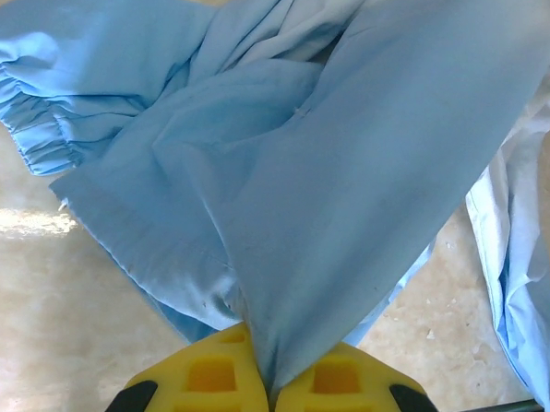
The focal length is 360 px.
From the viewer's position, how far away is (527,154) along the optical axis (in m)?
0.48

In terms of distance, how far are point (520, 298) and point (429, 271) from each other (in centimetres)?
13.1

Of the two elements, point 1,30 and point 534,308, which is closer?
point 1,30

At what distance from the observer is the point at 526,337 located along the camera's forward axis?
18.30 inches

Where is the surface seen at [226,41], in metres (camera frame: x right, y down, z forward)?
(-0.042, -0.143, 0.314)

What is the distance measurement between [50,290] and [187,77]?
0.668ft

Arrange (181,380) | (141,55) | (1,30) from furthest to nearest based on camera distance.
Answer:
(141,55)
(1,30)
(181,380)

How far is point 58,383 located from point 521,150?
1.884ft

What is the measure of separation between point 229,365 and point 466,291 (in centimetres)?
49.5

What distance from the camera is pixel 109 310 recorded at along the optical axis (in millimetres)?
292

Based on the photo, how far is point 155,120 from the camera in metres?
0.28

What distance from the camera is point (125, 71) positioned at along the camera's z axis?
10.98 inches

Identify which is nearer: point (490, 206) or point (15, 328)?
point (15, 328)

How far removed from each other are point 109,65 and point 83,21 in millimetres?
32

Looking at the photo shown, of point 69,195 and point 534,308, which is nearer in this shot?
point 69,195

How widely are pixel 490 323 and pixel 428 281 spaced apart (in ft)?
0.46

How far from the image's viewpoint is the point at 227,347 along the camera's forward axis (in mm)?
77

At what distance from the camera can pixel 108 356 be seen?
291 millimetres

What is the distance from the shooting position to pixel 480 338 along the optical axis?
0.49 metres

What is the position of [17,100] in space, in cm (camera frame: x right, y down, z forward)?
(-18.5, -7.6, 25.7)

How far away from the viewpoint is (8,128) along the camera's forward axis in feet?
0.84

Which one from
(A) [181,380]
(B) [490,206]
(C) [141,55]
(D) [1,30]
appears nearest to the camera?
(A) [181,380]

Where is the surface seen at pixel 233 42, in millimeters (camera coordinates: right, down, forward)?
(-36, -142, 316)
